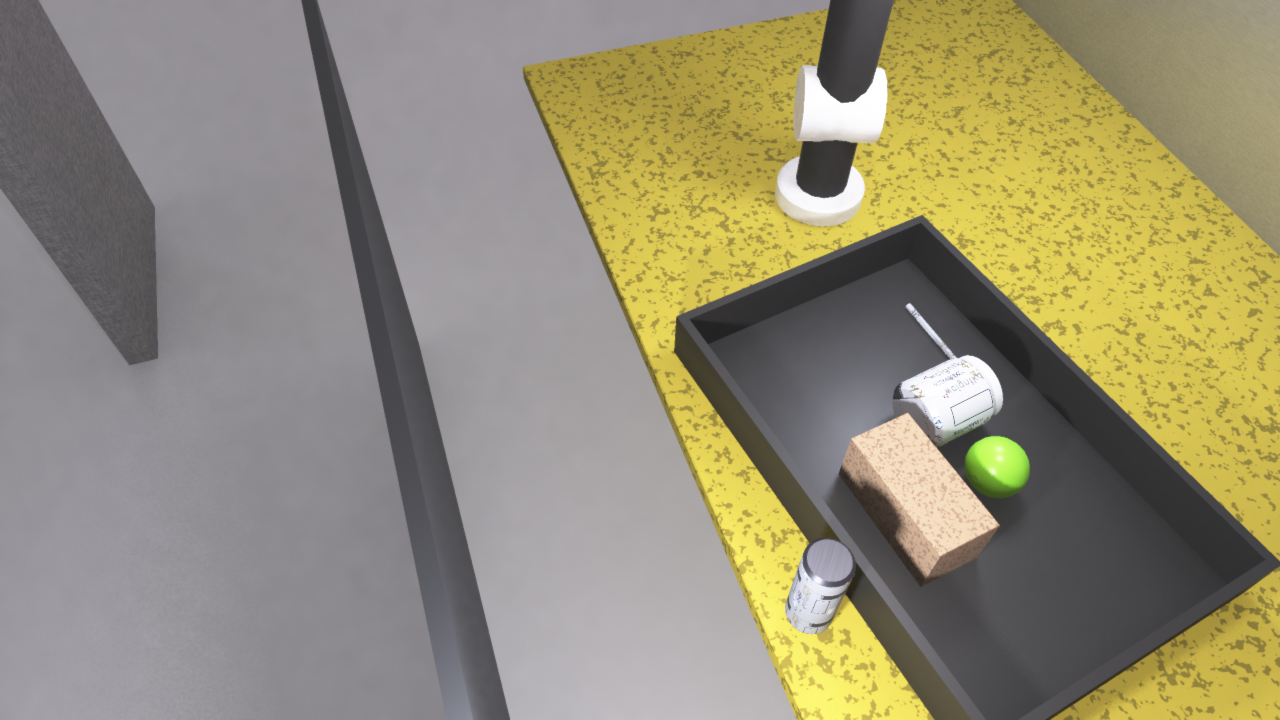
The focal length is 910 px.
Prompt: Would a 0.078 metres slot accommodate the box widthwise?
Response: no

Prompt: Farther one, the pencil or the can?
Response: The pencil, I'd say.

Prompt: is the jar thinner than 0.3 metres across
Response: yes

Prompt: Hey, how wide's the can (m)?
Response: About 0.05 metres, judging by the image.

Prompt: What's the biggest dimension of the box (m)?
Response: Roughly 0.18 metres at its longest.

